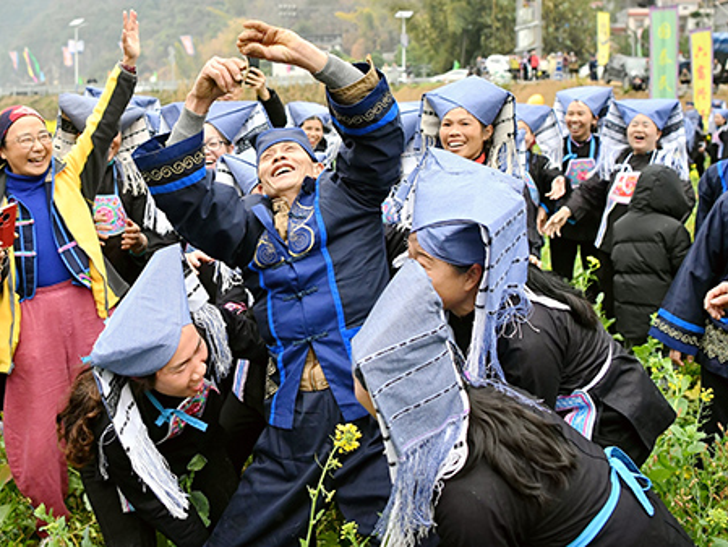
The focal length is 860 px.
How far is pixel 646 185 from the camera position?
5805mm

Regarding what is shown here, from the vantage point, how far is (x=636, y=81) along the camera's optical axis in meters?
31.5

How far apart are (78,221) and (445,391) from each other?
229 cm

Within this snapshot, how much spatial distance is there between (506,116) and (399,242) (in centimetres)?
102

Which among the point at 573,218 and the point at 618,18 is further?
the point at 618,18

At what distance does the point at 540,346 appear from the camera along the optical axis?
253 cm

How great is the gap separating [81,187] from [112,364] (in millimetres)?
1394

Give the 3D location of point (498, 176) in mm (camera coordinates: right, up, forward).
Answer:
(374, 271, 2389)

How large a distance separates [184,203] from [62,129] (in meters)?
2.22

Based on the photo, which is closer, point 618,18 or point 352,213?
point 352,213

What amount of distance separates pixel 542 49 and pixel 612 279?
52.4 metres

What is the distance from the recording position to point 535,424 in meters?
1.95

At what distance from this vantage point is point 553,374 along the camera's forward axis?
2.57m

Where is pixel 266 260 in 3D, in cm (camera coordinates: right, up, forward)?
(-34, 4, 297)

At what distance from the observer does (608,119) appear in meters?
6.83

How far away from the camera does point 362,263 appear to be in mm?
2986

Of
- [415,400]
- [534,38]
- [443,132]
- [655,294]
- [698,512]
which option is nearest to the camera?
[415,400]

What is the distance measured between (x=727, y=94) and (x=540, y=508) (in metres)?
33.7

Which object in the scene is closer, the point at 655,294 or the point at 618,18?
the point at 655,294

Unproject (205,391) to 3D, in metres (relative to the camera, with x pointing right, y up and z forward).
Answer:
(-0.57, -0.43, 3.09)

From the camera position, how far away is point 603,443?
271cm

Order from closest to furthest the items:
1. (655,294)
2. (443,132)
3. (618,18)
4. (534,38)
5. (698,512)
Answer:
1. (698,512)
2. (443,132)
3. (655,294)
4. (534,38)
5. (618,18)

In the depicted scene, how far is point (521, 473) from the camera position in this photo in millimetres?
1836
